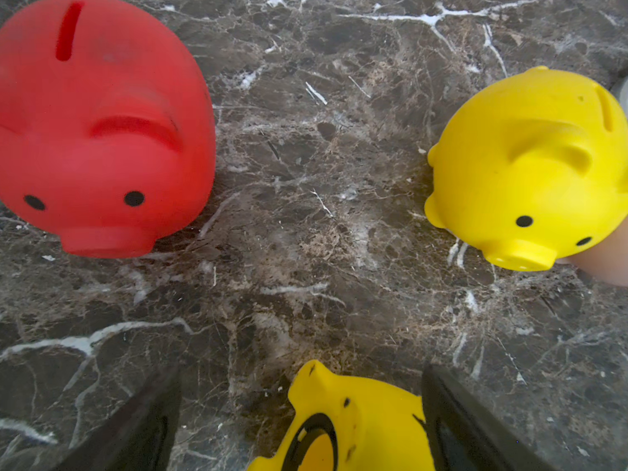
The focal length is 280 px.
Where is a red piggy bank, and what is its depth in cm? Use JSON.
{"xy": [84, 113], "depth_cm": 10.3}
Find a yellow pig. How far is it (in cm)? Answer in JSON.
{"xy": [541, 178], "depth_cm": 14.4}
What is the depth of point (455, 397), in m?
0.078
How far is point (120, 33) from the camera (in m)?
0.119
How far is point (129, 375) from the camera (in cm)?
16.9
